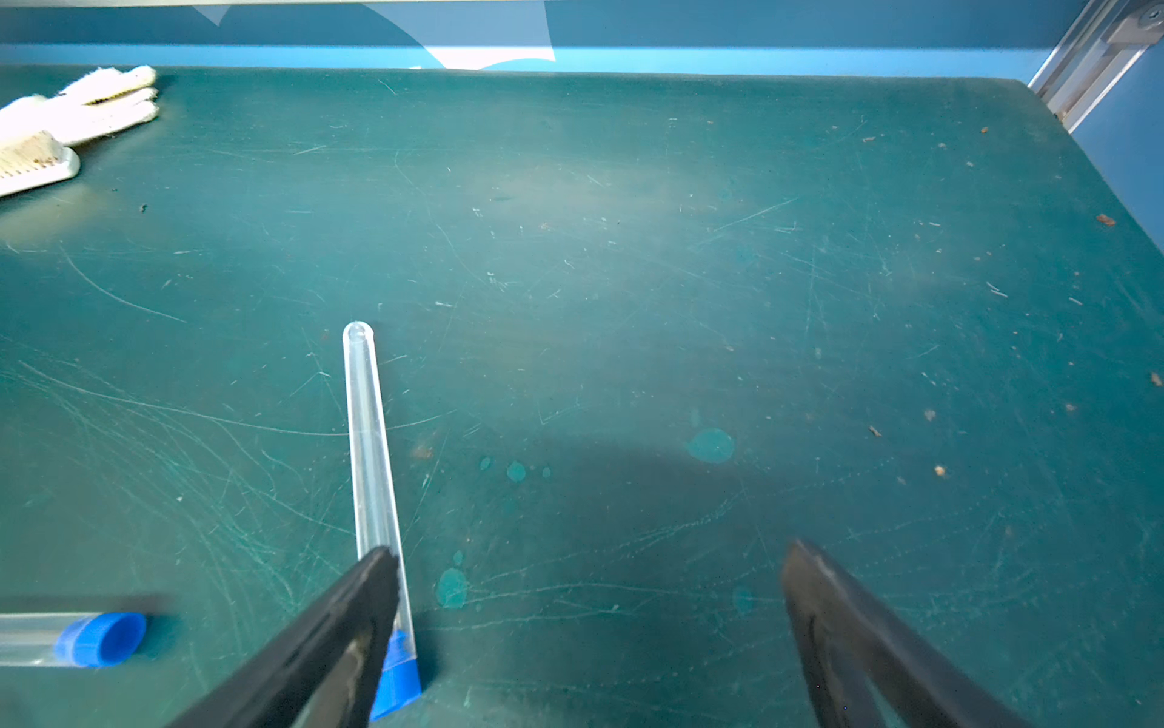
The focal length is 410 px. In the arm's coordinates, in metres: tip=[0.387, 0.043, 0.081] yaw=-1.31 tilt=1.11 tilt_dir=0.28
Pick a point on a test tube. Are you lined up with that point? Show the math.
Test tube: pixel (377, 524)
Spot straight below the gripper: (594, 609)
Error right in the image ≈ -0.090 m
Error up in the image ≈ 0.028 m
Image right, in the arm's axes = (cos(yaw), sin(yaw)) = (cos(-1.31), sin(-1.31)) = (0.258, -0.966)
Image up, in the arm's axes = (-sin(yaw), cos(yaw)) = (0.966, 0.258)
Move = error right · image right + error up · image up = -0.090 · (0.258, -0.966) + 0.028 · (0.966, 0.258) = (0.004, 0.094) m
Target = tip + move = (0.387, 0.043) + (0.004, 0.094) = (0.391, 0.137) m
Distance to move = √(0.004² + 0.094²) = 0.094 m
Lined up (within 0.02 m)? 0.094 ≥ 0.02, so no
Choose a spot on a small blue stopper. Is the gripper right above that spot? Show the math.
Small blue stopper: pixel (99, 640)
Spot straight below the gripper: (594, 609)
Error right in the image ≈ -0.174 m
Error up in the image ≈ -0.009 m
Image right, in the arm's axes = (cos(yaw), sin(yaw)) = (cos(-1.31), sin(-1.31)) = (0.258, -0.966)
Image up, in the arm's axes = (-sin(yaw), cos(yaw)) = (0.966, 0.258)
Move = error right · image right + error up · image up = -0.174 · (0.258, -0.966) + (-0.009) · (0.966, 0.258) = (-0.054, 0.166) m
Target = tip + move = (0.387, 0.043) + (-0.054, 0.166) = (0.333, 0.209) m
Distance to move = √((-0.054)² + 0.166²) = 0.175 m
Lined up (within 0.02 m)? 0.175 ≥ 0.02, so no
